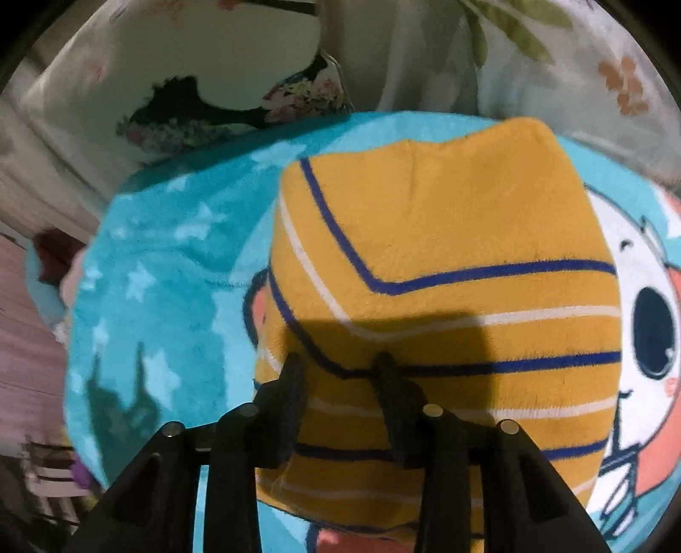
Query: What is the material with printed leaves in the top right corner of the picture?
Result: It is pale fabric with a green and brown leafy print.
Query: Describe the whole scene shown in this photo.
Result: A dark two-fingered gripper reaches over a folded mustard-yellow cloth item with blue and white stripes. The item lies on a turquoise surface printed with stars and a cartoon character. Pale fabric with floral and leafy prints is bunched along the top, and the background at the lower left is cluttered and blurry.
Query: I want to know how far the turquoise star-print blanket at [170, 264] is from the camera. Report lengths in centimeters.
Result: Around 22 centimeters
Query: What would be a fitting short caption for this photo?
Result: Gripper over a folded striped garment
